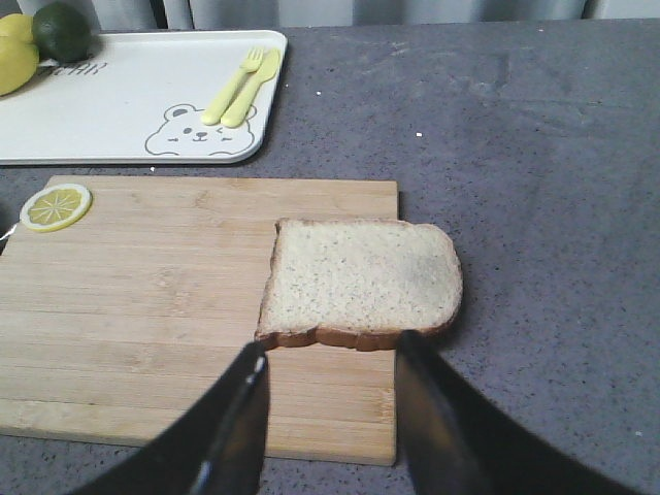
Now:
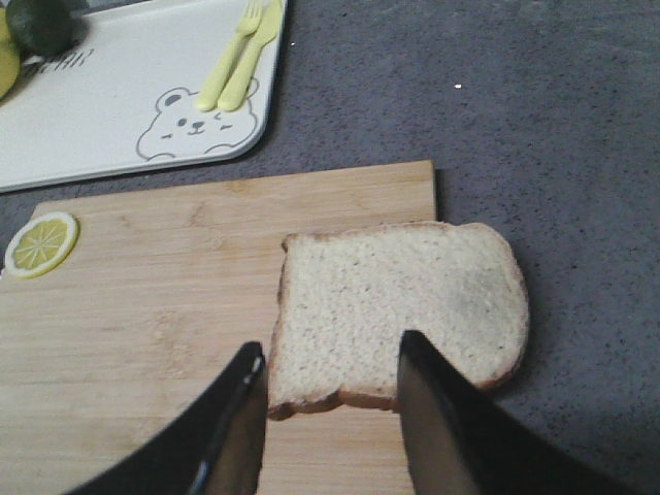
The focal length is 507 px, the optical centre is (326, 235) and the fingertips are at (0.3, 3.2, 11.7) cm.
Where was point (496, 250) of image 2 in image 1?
[442, 243]
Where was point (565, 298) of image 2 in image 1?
[488, 289]
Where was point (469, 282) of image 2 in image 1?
[421, 263]
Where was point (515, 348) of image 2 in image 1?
[451, 309]
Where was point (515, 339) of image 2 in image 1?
[451, 303]
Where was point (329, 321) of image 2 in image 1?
[312, 280]
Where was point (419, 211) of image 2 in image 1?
[384, 216]
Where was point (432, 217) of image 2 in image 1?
[396, 218]
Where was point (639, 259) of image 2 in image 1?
[543, 267]
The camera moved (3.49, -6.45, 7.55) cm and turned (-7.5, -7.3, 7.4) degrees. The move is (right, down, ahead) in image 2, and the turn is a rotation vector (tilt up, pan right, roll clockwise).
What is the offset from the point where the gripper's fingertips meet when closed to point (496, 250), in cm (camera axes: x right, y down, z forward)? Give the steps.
In image 1: (442, 243)
Lens distortion: small
Corrected for the turn = (442, 243) rotated by (7.5, 7.3, -7.4) degrees = (509, 155)
Disparity in y = 155 - 250 = -95 px
Pixels from centre = 155 - 235 = -80 px
Depth = (focal length * move down - pixels from centre * move ahead) / disparity = (507 * (-6.45) - (-80) * 7.55) / (-95) = (-3270.15 - (-604)) / (-95) = -2666.15 / (-95) = 28.1 cm
Right of the camera = (x - centre x) * depth / focal length = (496 - 326) * 28.1 / 507 = 9.4 cm
Down from the camera = (y - centre y) * depth / focal length = (250 - 235) * 28.1 / 507 = 0.8 cm
From the fingertips = (right, down, depth) - fingertips = (9.4, 0.8, 28.1) - (0.3, 3.2, 11.7) = (9.1, -2.4, 16.4) cm
If I closed now, would that point be between the fingertips? no
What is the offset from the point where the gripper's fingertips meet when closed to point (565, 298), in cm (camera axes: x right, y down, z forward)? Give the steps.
In image 1: (488, 289)
Lens distortion: small
Corrected for the turn = (488, 289) rotated by (7.5, 7.3, -7.4) degrees = (564, 197)
Disparity in y = 197 - 298 = -101 px
Pixels from centre = 197 - 235 = -38 px
Depth = (focal length * move down - pixels from centre * move ahead) / disparity = (507 * (-6.45) - (-38) * 7.55) / (-101) = (-3270.15 - (-286.9)) / (-101) = -2983.25 / (-101) = 29.5 cm
Right of the camera = (x - centre x) * depth / focal length = (565 - 326) * 29.5 / 507 = 13.9 cm
Down from the camera = (y - centre y) * depth / focal length = (298 - 235) * 29.5 / 507 = 3.7 cm
From the fingertips = (right, down, depth) - fingertips = (13.9, 3.7, 29.5) - (0.3, 3.2, 11.7) = (13.6, 0.5, 17.8) cm
If I closed now, would that point be between the fingertips? no
